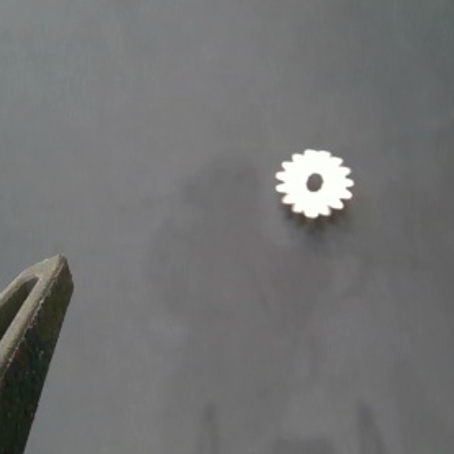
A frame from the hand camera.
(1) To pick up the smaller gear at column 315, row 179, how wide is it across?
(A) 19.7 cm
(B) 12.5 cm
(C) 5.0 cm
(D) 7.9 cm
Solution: (C)
